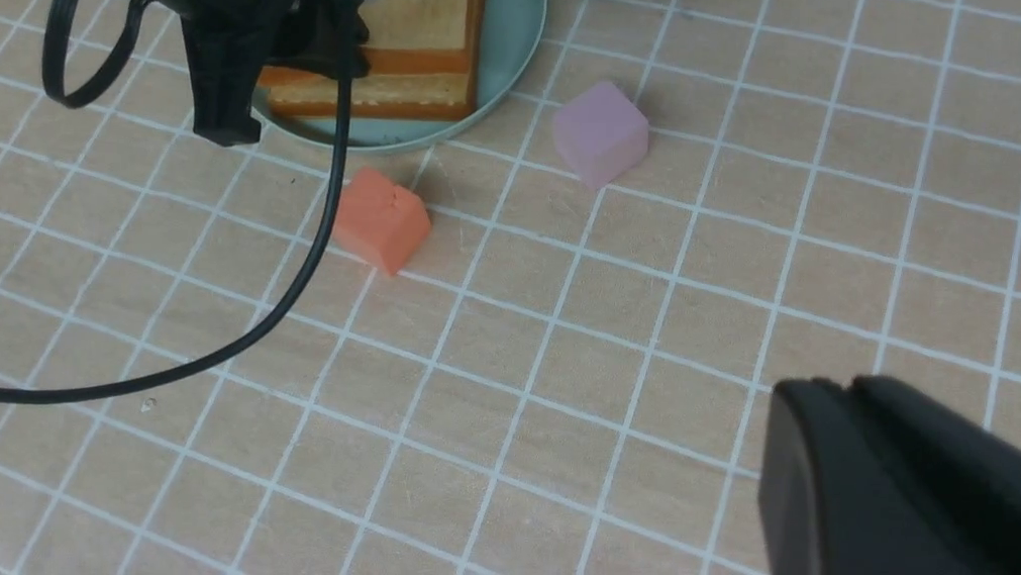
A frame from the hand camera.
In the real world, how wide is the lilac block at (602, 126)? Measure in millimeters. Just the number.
44
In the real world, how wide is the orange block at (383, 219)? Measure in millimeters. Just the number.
45
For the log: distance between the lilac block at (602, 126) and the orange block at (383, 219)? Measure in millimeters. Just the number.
117
